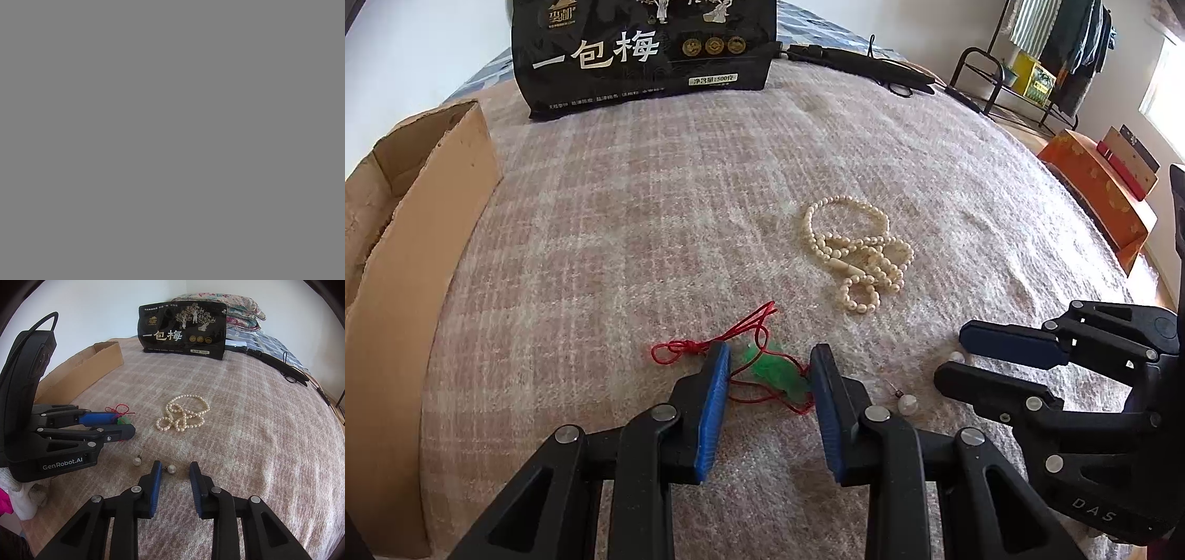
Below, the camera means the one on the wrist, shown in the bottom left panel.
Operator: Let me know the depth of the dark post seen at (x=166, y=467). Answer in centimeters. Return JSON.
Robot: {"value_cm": 12.6}
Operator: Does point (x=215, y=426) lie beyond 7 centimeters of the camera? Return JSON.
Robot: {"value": true}
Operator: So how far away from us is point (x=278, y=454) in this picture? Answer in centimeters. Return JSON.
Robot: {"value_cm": 12.0}
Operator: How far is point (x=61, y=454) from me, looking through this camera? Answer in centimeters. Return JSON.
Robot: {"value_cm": 6.2}
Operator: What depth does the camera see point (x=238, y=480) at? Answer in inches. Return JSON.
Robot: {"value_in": 4.4}
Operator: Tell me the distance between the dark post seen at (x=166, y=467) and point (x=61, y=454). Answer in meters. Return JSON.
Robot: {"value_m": 0.094}
